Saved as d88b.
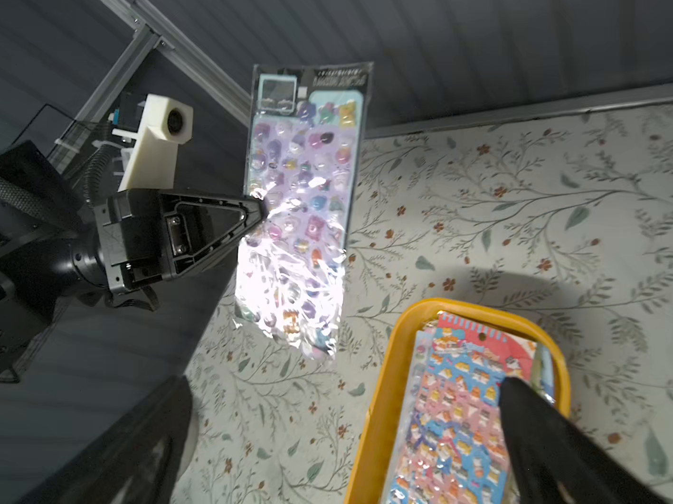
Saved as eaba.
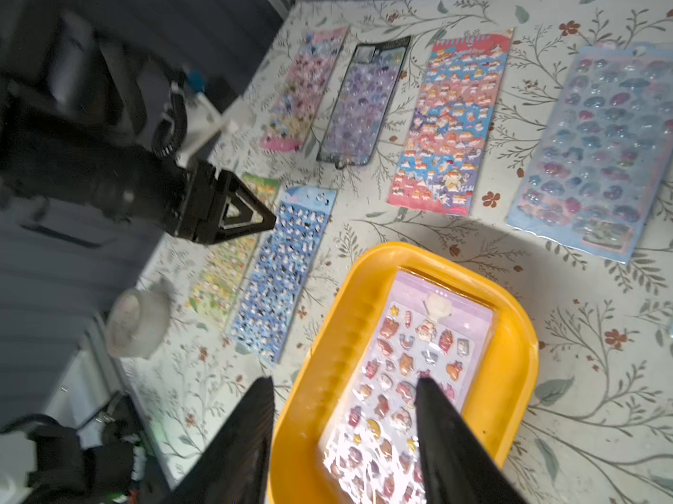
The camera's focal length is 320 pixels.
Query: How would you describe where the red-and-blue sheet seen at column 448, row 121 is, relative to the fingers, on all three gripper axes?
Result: 0.117 m right, then 0.010 m up, then 0.323 m forward.
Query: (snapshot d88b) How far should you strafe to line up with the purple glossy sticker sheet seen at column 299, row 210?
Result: 0.036 m left.
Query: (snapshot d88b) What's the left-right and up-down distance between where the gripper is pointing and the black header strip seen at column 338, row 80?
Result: 0.007 m left, then 0.067 m up.
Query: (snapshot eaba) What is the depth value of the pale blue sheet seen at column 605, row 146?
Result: 0.287 m.
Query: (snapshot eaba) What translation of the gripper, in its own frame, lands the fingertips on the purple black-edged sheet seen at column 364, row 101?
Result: 0.021 m right, then 0.018 m up, then 0.412 m forward.
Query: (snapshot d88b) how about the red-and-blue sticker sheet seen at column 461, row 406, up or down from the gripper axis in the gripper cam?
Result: Down.
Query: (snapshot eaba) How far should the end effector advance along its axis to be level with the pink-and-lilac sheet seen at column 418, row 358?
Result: 0.143 m.
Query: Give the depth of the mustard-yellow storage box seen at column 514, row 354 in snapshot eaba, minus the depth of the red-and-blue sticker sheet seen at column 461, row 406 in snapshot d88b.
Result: -0.041 m.
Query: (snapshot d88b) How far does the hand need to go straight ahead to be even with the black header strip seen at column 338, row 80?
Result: 0.166 m.
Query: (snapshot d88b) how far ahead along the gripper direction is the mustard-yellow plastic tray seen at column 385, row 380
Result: 0.165 m.
